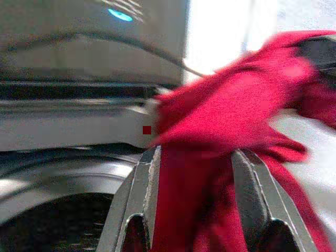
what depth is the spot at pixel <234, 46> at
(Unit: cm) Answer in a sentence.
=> From the viewpoint of this photo, the spot at pixel <234, 46> is 59.9 cm away.
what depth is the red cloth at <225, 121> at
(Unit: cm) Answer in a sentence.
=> From the viewpoint of this photo, the red cloth at <225, 121> is 9.5 cm away.
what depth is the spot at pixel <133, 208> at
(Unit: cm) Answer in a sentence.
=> From the viewpoint of this photo, the spot at pixel <133, 208> is 6.9 cm away.
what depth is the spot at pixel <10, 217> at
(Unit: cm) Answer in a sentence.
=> From the viewpoint of this photo, the spot at pixel <10, 217> is 36.1 cm away.
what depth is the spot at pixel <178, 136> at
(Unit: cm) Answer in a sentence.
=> From the viewpoint of this photo, the spot at pixel <178, 136> is 9.9 cm away.
